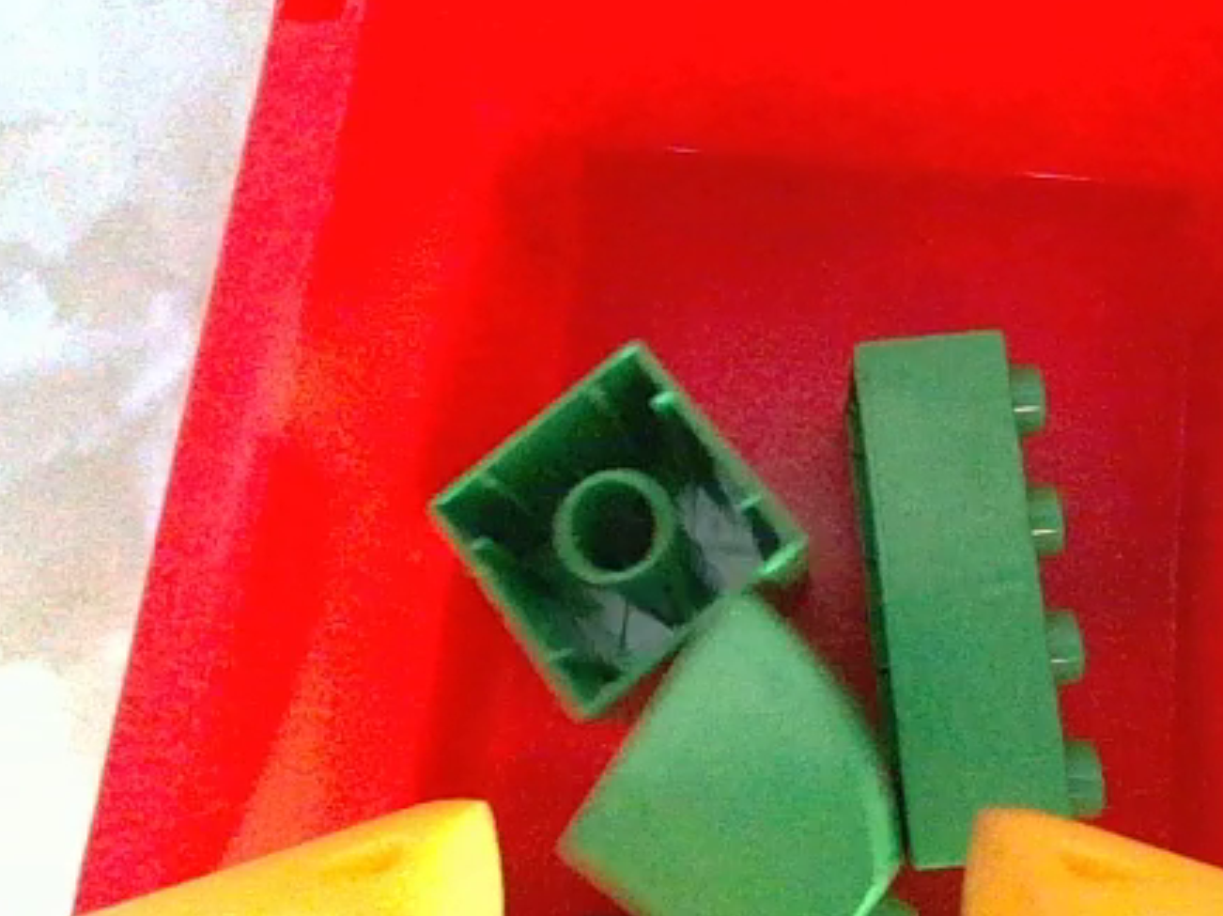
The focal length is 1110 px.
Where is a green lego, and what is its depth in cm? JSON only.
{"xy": [970, 646], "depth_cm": 13.0}
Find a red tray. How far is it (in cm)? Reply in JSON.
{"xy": [1221, 88], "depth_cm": 14.0}
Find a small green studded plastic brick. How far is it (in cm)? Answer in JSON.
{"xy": [736, 827], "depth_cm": 11.9}
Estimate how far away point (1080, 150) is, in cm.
16.1
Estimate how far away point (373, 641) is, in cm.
12.4
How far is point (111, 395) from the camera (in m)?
0.186
